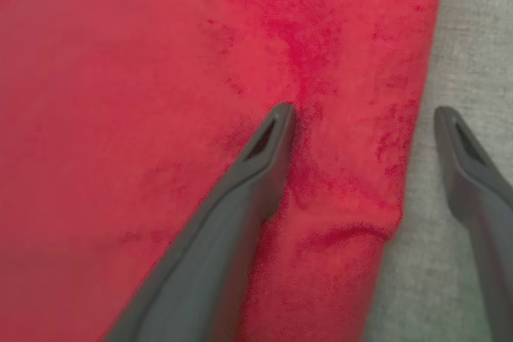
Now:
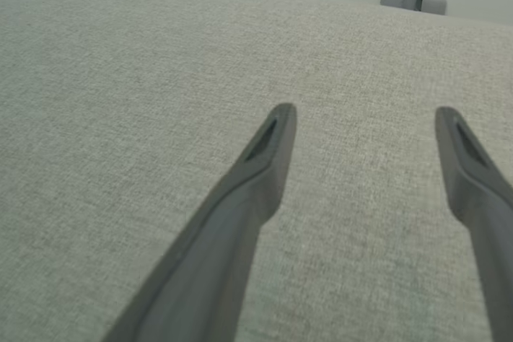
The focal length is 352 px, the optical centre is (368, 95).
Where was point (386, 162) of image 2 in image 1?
out of view
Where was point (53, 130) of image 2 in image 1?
out of view
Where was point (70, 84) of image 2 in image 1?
out of view
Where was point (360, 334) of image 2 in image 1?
out of view
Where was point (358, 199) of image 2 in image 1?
out of view
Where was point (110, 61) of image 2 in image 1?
out of view
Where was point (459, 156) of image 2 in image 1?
on the gripper
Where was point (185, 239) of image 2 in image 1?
on the gripper
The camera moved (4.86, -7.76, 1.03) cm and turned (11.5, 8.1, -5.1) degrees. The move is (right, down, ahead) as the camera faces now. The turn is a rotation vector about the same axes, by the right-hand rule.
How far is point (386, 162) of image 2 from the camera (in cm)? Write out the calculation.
In image 1: out of view, so can't triangulate
Depth by eye ≈ 17.0 cm
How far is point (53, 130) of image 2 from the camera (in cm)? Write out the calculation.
In image 1: out of view, so can't triangulate
Depth by eye ≈ 18.1 cm
